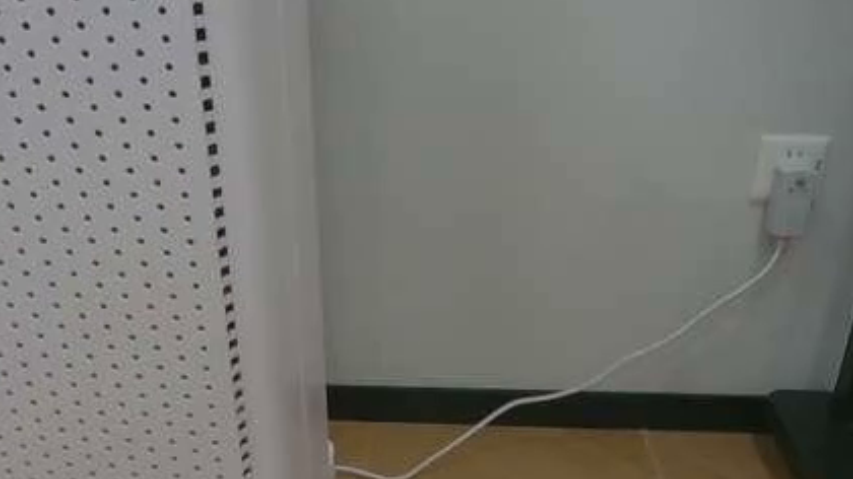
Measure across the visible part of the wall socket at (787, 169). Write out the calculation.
Physical size ≈ 8.3 cm
Edges: (756, 169), (825, 169)
Size in pixels = 825 − 756 = 69 px
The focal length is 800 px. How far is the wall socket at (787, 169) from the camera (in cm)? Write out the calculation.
Depth = focal length × physical size ÷ size in pixels = 800 × 8.3 ÷ 69 = 96.2 cm
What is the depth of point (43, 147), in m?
0.51
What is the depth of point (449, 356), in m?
1.17
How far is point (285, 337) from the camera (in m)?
0.63
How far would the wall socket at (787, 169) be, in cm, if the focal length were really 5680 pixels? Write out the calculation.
Depth = focal length × physical size ÷ size in pixels = 5680 × 8.3 ÷ 69 = 683.2 cm
